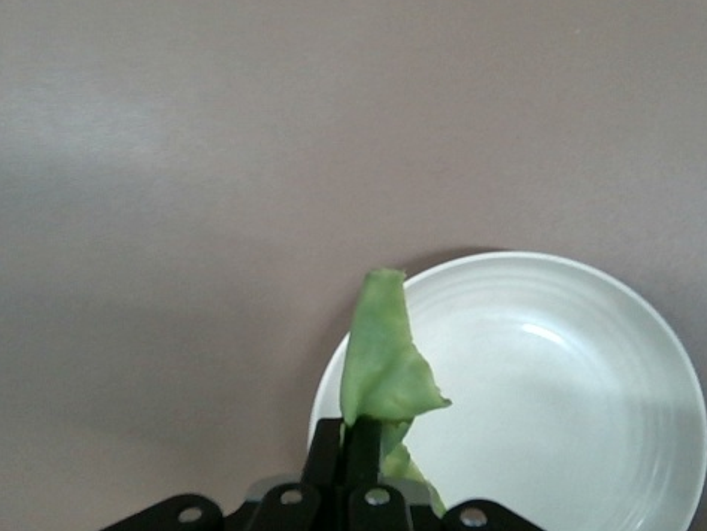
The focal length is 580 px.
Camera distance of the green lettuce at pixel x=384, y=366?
6.7 in.

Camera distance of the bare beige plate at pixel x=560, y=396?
11.6 in.

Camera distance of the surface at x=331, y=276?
12.1 in.

